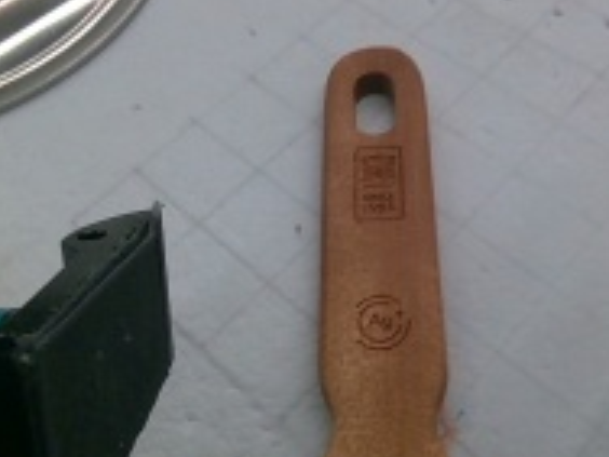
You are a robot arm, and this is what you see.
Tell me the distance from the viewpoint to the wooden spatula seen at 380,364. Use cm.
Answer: 13.3 cm.
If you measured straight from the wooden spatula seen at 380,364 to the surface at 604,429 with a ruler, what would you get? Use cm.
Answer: 4.4 cm.
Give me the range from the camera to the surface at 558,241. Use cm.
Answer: 15.2 cm.
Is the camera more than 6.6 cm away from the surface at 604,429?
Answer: Yes.
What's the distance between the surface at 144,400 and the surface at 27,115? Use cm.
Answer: 12.8 cm.
